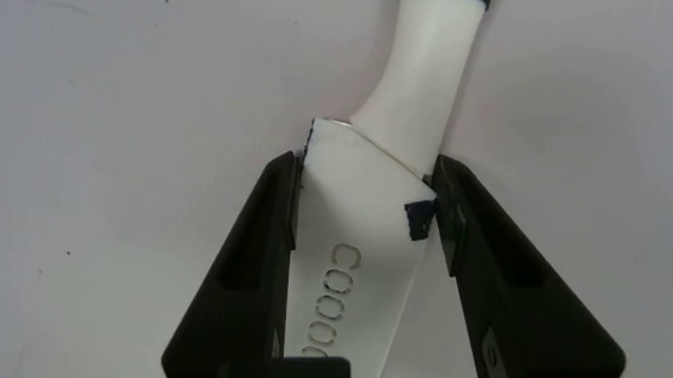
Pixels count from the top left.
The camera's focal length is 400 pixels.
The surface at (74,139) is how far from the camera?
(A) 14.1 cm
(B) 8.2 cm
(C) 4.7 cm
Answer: (A)
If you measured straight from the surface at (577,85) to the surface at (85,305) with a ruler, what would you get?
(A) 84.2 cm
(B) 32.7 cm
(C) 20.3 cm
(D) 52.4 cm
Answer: (C)
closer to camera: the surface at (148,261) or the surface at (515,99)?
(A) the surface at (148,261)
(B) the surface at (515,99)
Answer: (B)
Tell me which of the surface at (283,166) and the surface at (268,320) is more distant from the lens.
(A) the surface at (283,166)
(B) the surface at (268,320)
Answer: (A)
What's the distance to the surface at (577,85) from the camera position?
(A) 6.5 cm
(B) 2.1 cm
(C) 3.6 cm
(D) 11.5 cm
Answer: (D)
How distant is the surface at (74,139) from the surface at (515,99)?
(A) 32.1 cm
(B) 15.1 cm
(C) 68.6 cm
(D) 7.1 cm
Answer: (B)
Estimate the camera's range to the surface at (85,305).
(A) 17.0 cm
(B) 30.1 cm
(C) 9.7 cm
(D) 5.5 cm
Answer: (A)
